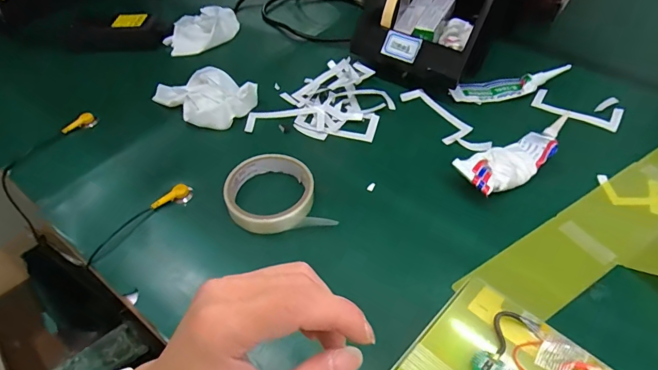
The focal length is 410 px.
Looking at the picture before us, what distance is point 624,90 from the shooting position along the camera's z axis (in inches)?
21.46

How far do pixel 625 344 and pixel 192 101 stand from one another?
1.643 feet

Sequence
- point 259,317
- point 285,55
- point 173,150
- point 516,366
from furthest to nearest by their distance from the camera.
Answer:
point 285,55
point 173,150
point 516,366
point 259,317

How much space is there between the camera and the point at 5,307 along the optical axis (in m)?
0.932

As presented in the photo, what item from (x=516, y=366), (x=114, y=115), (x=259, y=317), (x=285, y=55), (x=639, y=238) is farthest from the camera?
(x=285, y=55)

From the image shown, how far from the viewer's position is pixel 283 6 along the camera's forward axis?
72.7 centimetres

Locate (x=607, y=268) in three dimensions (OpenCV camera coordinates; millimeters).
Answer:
(250, 75, 373)

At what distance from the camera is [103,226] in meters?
0.403

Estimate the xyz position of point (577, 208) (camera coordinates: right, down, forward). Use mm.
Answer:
(251, 24, 420)

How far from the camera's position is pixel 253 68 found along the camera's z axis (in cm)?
59.3

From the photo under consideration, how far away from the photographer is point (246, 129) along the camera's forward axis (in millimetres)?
508

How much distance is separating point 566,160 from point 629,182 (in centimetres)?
6.4

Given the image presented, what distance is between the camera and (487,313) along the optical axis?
271 mm

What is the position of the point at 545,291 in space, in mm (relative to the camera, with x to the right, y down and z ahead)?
(190, 93, 360)

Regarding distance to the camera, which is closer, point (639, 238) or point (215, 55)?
point (639, 238)

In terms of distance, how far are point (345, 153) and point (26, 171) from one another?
1.209 ft

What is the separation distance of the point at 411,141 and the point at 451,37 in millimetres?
193

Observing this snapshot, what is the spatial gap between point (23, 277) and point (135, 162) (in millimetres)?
738

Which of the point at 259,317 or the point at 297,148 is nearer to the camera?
the point at 259,317

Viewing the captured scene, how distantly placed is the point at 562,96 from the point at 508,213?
23.2cm

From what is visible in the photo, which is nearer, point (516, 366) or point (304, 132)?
point (516, 366)

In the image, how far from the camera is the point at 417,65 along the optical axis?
52.1cm

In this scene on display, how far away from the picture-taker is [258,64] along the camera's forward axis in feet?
1.987
